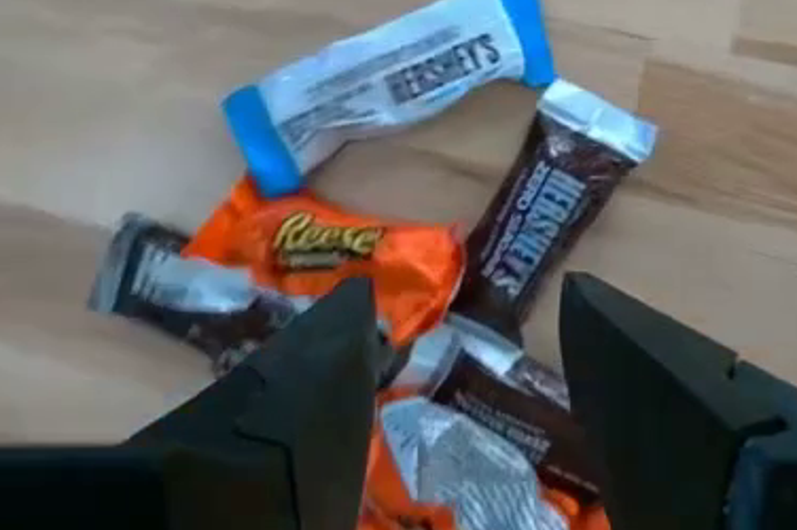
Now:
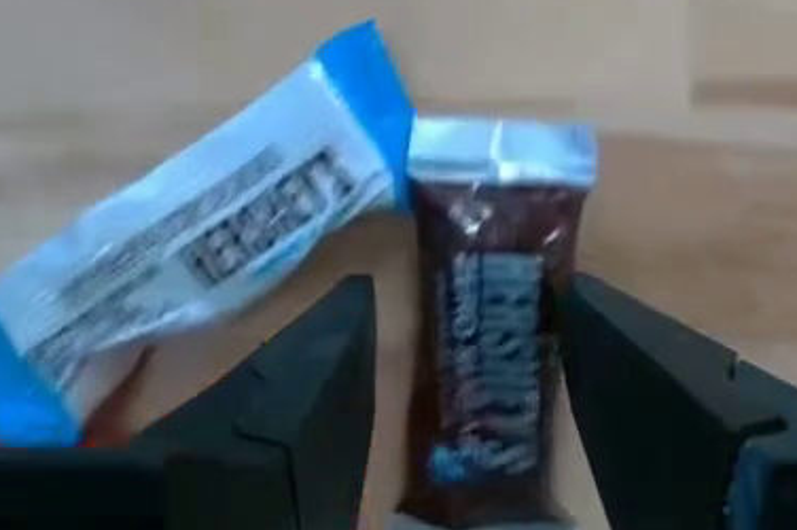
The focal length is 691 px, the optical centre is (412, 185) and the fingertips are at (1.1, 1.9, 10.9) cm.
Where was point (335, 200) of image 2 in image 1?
[487, 65]
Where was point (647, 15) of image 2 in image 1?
out of view
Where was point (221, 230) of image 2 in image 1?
[413, 69]
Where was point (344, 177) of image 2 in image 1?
[494, 52]
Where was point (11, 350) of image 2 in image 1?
[268, 122]
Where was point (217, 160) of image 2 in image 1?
[418, 28]
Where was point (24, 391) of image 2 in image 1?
[271, 148]
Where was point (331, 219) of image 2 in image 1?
[482, 76]
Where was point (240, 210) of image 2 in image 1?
[427, 60]
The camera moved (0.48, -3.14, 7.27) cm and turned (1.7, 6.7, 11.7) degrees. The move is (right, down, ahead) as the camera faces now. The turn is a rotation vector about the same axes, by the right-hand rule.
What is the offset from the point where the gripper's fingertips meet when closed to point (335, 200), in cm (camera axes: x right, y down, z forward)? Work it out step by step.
Same point in image 1: (487, 65)
Lens distortion: small
Corrected for the turn = (487, 65) rotated by (-1.7, -6.7, -11.7) degrees = (383, 82)
Disparity in y = 82 - 200 = -118 px
Pixels from centre = 82 - 185 = -103 px
Depth = (focal length * move down - pixels from centre * move ahead) / disparity = (691 * (-3.14) - (-103) * 7.27) / (-118) = (-2169.74 - (-748.81)) / (-118) = -1420.93 / (-118) = 12.0 cm
Right of the camera = (x - centre x) * depth / focal length = (335 - 412) * 12.0 / 691 = -1.3 cm
Down from the camera = (y - centre y) * depth / focal length = (200 - 185) * 12.0 / 691 = 0.3 cm
From the fingertips = (right, down, depth) - fingertips = (-1.3, 0.3, 12.0) - (1.1, 1.9, 10.9) = (-2.4, -1.6, 1.1) cm
Between the fingers? no
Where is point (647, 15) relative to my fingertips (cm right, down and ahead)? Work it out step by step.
Same point in image 1: out of view, so can't triangulate
Estimated depth ~ 13.2 cm
Right of the camera = (x - centre x) * depth / focal length = (647 - 412) * 13.2 / 691 = 4.5 cm
Down from the camera = (y - centre y) * depth / focal length = (15 - 185) * 13.2 / 691 = -3.2 cm
From the fingertips = (right, down, depth) - fingertips = (4.5, -3.2, 13.2) - (1.1, 1.9, 10.9) = (3.4, -5.1, 2.3) cm
Between the fingers? no
